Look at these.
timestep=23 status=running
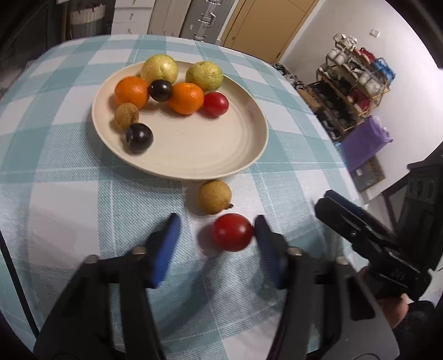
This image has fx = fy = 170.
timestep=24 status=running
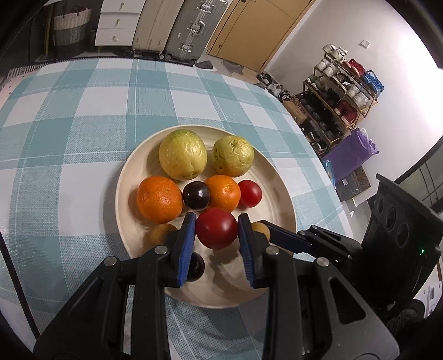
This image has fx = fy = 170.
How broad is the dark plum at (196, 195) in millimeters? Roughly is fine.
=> I'd estimate 23 millimetres.
